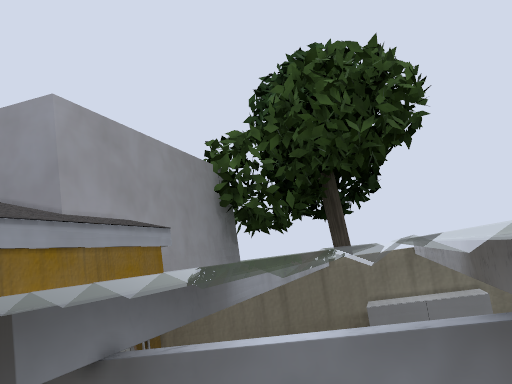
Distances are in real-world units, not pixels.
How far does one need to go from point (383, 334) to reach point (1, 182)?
4.018 metres

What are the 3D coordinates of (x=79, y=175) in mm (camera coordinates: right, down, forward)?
(-1543, -144, 3968)

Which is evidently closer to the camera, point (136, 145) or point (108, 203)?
point (108, 203)

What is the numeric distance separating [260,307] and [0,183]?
96.25 inches

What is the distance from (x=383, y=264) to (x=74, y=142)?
2.805 meters

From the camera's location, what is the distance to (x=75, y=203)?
384.7cm

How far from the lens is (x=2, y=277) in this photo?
248.0cm

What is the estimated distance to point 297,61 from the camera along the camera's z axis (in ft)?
23.100

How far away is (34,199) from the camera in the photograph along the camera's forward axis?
12.320 feet

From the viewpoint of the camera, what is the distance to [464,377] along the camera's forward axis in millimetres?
583

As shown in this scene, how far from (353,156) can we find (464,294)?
5.037 metres

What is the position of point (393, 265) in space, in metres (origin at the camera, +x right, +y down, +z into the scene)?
(1.057, 0.565, 3.490)

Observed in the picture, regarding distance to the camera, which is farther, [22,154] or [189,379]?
[22,154]

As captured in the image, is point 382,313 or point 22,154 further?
point 22,154

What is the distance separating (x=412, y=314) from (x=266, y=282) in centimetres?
176.8

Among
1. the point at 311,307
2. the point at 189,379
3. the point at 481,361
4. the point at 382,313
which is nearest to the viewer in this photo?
the point at 481,361

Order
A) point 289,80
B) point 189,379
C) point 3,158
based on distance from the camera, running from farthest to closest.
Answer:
point 289,80 → point 3,158 → point 189,379

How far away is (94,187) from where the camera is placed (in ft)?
13.603

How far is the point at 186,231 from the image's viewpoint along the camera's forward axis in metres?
5.890

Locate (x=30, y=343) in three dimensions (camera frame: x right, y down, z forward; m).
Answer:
(-0.299, 0.201, 0.602)

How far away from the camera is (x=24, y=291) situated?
2.609 meters

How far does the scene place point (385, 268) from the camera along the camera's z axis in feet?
11.496

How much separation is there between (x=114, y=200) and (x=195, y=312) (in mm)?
3545
